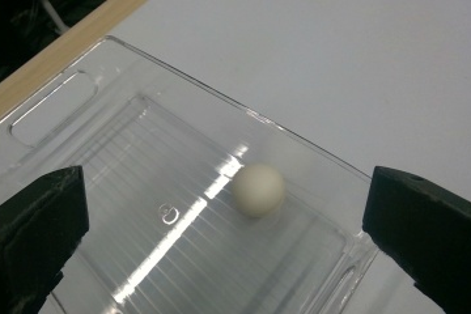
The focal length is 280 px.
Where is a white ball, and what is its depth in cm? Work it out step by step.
Location: (258, 183)
Endpoints: (232, 190), (284, 190)
Span in pixels = 284 − 232 = 52 px
Actual span ≈ 3.9 cm
Distance from the camera = focal length × actual span / span in pixels = 280 × 3.9 / 52 = 21.0 cm
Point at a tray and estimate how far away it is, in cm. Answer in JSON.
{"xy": [174, 255], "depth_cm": 22.4}
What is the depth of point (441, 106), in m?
0.245
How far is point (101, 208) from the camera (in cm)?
25.6
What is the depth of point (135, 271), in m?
0.224
